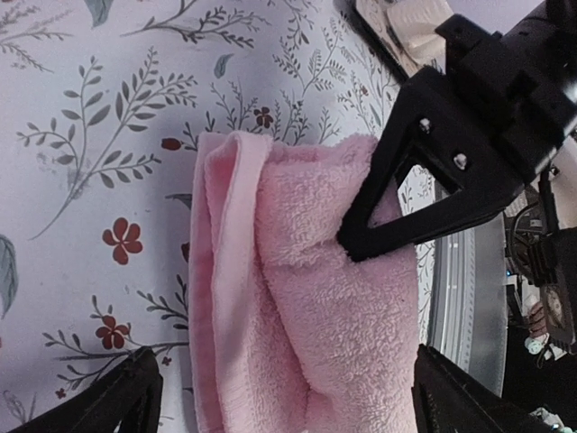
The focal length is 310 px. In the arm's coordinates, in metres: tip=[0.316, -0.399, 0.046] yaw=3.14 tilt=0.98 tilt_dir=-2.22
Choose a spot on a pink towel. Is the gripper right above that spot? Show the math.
Pink towel: pixel (305, 333)
Spot straight below the gripper: (247, 357)
Offset right in the picture ≈ 0.016 m
Offset up in the picture ≈ 0.010 m
Picture right, in the arm's axes = (cos(yaw), sin(yaw)) = (cos(3.14), sin(3.14)) = (-1.000, 0.002)
Picture up, in the arm's axes = (-sin(yaw), cos(yaw)) = (-0.002, -1.000)
Move = offset right × picture right + offset up × picture up = 0.016 × (-1.000, 0.002) + 0.010 × (-0.002, -1.000) = (-0.016, -0.010) m
Goal = tip + move = (0.316, -0.399) + (-0.016, -0.010) = (0.300, -0.409) m
Distance to move = √((-0.016)² + (-0.010)²) = 0.019 m
Lined up (within 0.02 m)? 0.019 < 0.02, so yes
